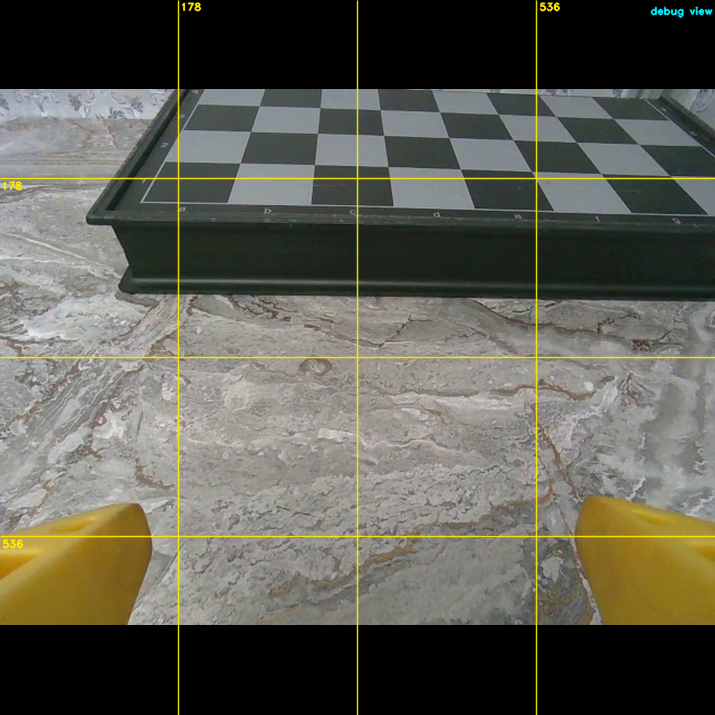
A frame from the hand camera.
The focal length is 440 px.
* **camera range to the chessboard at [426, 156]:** 24.7 cm
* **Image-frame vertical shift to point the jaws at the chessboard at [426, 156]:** up
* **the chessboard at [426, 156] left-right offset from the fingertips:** 3.8 cm right
